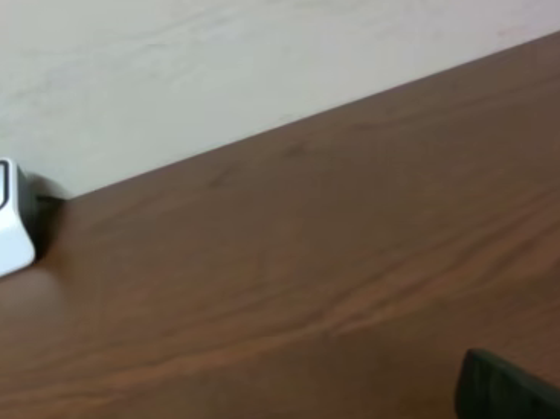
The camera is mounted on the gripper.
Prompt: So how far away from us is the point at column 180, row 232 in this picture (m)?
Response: 0.461 m

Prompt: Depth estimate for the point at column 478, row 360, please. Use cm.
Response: 9.5 cm

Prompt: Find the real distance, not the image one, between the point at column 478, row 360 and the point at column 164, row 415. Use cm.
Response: 24.1 cm

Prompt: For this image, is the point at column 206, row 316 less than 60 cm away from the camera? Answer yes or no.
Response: Yes

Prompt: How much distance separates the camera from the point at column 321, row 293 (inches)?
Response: 13.7 in

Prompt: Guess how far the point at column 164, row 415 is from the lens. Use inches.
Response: 11.4 in

